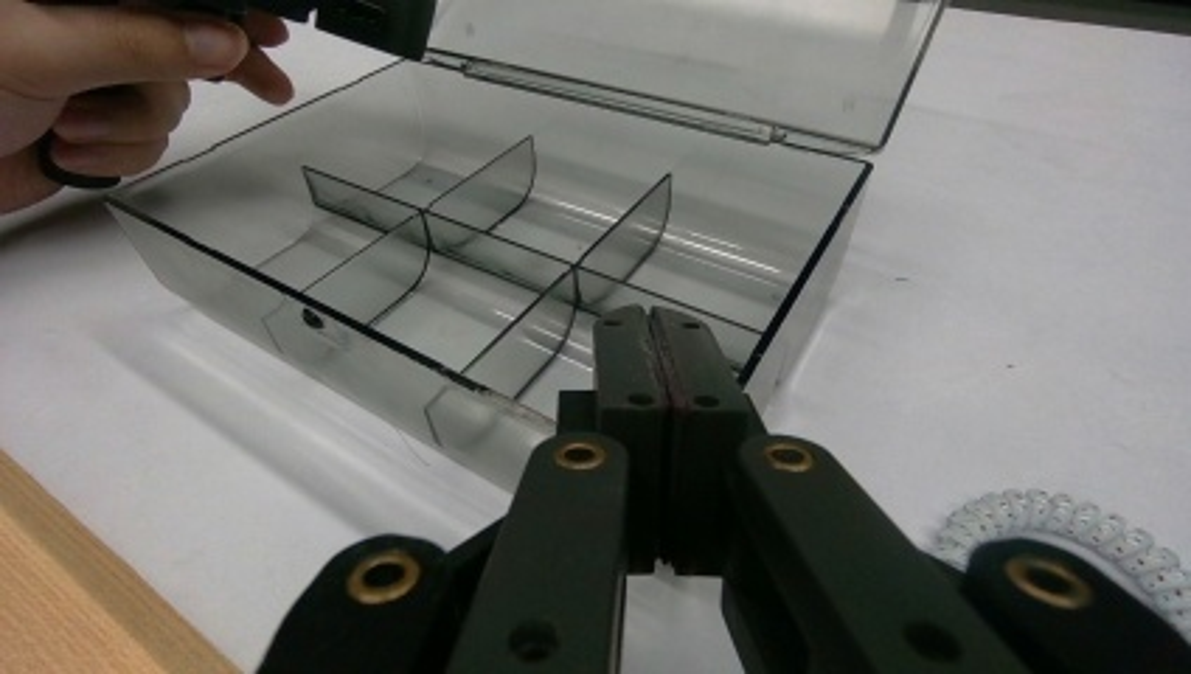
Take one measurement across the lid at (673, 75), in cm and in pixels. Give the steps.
Physical size: about 14.8 cm
Opposite edges: (470, 75), (911, 75)
Size in pixels = 911 - 470 = 441 px
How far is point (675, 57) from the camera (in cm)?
19.4
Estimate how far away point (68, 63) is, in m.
0.181
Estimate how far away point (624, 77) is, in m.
0.201
